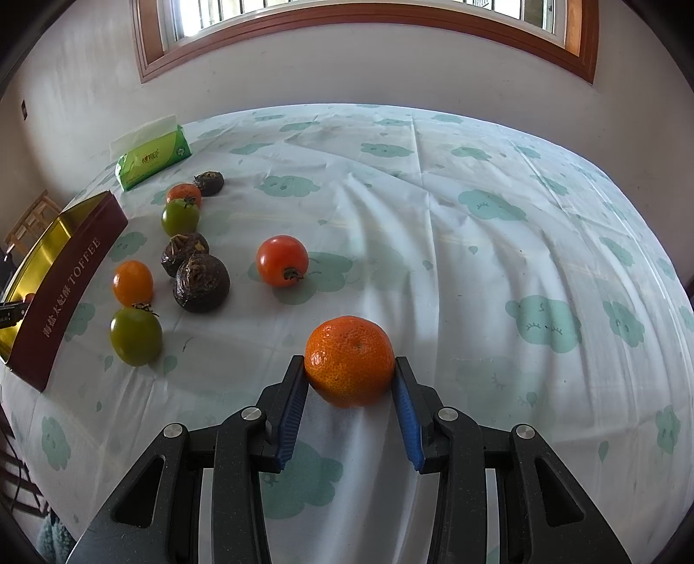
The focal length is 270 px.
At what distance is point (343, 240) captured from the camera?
0.624ft

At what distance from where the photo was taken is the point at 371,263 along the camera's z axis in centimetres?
17.6

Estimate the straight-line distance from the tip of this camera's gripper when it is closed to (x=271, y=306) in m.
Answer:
0.063

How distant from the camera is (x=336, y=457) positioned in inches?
4.16

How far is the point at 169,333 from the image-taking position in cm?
14.7

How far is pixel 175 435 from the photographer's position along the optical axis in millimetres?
61

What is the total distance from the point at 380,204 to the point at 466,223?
0.243 feet

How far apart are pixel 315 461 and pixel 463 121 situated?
0.553 meters

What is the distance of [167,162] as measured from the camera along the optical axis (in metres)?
0.322

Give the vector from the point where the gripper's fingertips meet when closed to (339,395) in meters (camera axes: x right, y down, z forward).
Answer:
(-0.004, 0.004, -0.028)

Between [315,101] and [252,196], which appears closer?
[252,196]

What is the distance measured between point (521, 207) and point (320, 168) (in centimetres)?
21.3

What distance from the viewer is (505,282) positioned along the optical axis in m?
0.162

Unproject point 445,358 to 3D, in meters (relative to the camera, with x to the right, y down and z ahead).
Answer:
(0.052, 0.034, 0.133)

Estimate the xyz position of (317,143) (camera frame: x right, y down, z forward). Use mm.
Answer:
(-40, -198, 310)

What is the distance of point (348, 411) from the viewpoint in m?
0.119

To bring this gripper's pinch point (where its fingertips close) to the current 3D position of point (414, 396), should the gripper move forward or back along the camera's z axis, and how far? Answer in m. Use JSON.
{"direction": "back", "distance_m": 0.042}

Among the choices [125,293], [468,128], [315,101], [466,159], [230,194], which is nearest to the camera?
[125,293]

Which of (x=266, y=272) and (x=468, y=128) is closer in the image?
(x=266, y=272)

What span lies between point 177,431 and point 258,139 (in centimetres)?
40.3

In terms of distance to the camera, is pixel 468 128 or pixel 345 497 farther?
pixel 468 128

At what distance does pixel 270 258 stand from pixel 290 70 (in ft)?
2.501

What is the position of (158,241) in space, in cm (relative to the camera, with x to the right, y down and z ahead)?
(-18.2, -5.0, 20.7)

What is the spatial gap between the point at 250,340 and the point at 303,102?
78.2cm

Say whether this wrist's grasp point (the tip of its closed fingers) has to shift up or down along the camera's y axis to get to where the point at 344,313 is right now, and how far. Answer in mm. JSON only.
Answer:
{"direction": "up", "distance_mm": 26}

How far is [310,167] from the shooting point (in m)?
0.263

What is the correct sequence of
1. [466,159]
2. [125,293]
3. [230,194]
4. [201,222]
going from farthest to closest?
[466,159], [230,194], [201,222], [125,293]
